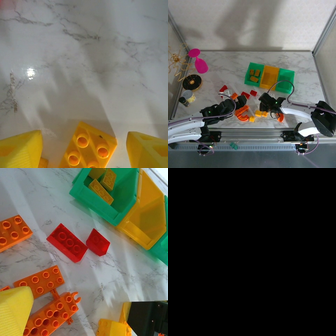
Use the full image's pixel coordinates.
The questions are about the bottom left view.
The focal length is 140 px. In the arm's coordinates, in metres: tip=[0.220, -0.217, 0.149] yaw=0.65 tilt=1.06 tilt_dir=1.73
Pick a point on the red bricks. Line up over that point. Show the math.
Red bricks: pixel (67, 242)
Spot straight below the gripper: (40, 297)
Error right in the image ≈ 0.025 m
Error up in the image ≈ 0.085 m
Image right, in the arm's axes = (cos(yaw), sin(yaw)) = (cos(0.65), sin(0.65)) = (0.796, 0.605)
Image up, in the arm's axes = (-sin(yaw), cos(yaw)) = (-0.605, 0.796)
Move = error right · image right + error up · image up = 0.025 · (0.796, 0.605) + 0.085 · (-0.605, 0.796) = (-0.032, 0.083) m
Goal = tip + move = (0.220, -0.217) + (-0.032, 0.083) = (0.188, -0.134) m
Distance to move = √((-0.032)² + 0.083²) = 0.089 m
Lined up already (within 0.02 m)? 0.089 ≥ 0.02, so no
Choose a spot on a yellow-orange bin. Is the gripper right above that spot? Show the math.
Yellow-orange bin: pixel (146, 224)
Spot straight below the gripper: (40, 297)
Error right in the image ≈ 0.261 m
Error up in the image ≈ 0.213 m
Image right, in the arm's axes = (cos(yaw), sin(yaw)) = (cos(0.65), sin(0.65)) = (0.796, 0.605)
Image up, in the arm's axes = (-sin(yaw), cos(yaw)) = (-0.605, 0.796)
Move = error right · image right + error up · image up = 0.261 · (0.796, 0.605) + 0.213 · (-0.605, 0.796) = (0.079, 0.327) m
Goal = tip + move = (0.220, -0.217) + (0.079, 0.327) = (0.299, 0.110) m
Distance to move = √(0.079² + 0.327²) = 0.336 m
Lined up (within 0.02 m)? 0.336 ≥ 0.02, so no
